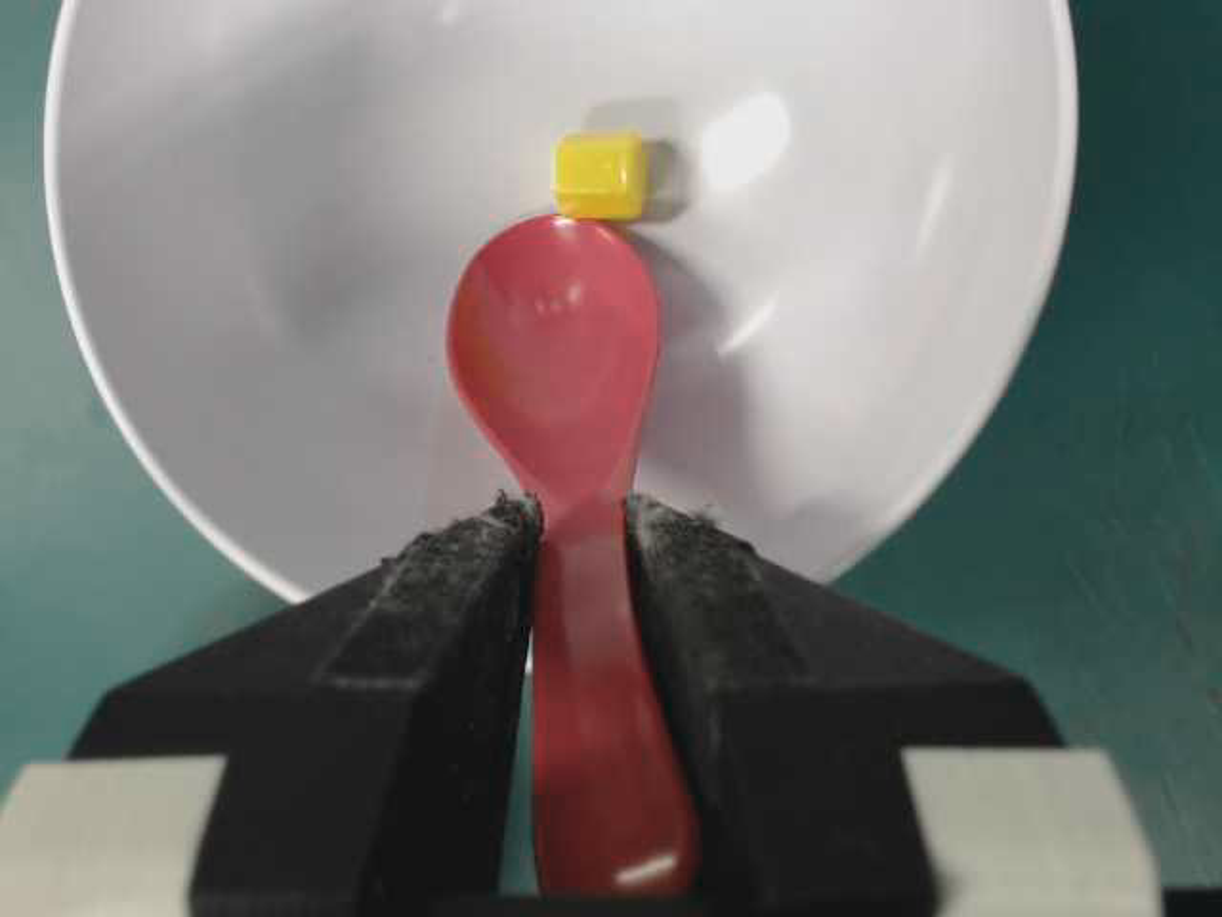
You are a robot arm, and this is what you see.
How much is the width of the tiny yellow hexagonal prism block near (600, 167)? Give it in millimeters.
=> 16
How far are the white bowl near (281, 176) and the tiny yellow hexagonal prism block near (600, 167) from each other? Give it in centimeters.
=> 5.6
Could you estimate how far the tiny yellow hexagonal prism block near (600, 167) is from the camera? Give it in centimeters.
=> 21.6
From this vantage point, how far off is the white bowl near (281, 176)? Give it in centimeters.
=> 21.9
